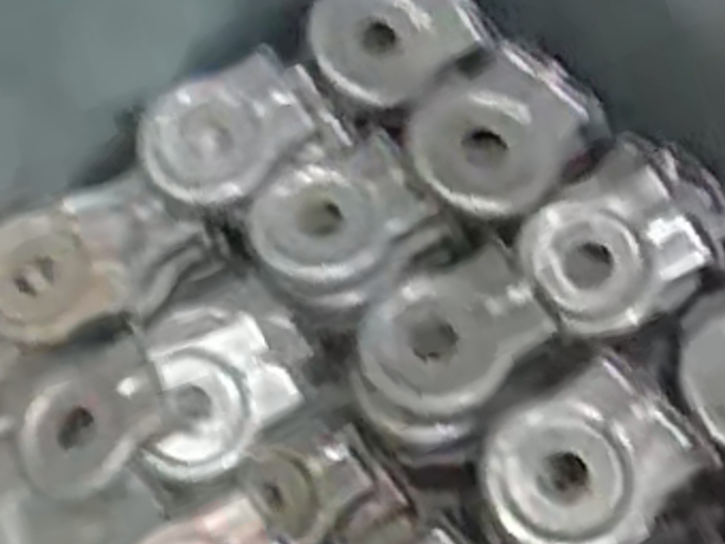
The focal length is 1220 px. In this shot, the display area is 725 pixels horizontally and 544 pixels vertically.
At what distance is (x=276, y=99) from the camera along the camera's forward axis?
0.839 m

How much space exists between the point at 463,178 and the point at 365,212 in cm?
7.3

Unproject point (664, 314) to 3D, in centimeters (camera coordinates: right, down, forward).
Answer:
(19.8, 2.8, 81.5)

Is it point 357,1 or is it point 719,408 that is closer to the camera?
point 719,408

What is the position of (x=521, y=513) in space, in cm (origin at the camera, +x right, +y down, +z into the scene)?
(9.4, 14.3, 73.1)

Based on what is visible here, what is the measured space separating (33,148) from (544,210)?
338 mm

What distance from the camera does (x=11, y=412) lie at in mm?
822

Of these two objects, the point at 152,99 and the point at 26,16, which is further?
the point at 152,99

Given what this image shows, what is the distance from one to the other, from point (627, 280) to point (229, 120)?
0.925ft

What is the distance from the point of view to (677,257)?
78.5cm

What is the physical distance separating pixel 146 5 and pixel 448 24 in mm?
212

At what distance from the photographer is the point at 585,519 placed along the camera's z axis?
2.356ft

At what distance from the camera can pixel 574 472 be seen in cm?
72.5

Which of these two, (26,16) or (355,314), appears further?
(355,314)

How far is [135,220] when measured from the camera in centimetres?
83.9

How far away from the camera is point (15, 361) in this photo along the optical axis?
81.9 cm

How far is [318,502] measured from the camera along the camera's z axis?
811 mm

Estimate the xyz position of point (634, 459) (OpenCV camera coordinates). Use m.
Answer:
(0.157, 0.109, 0.718)

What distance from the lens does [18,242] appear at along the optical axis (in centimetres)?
80.5

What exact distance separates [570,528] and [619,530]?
28 mm

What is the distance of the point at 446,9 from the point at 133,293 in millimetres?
295
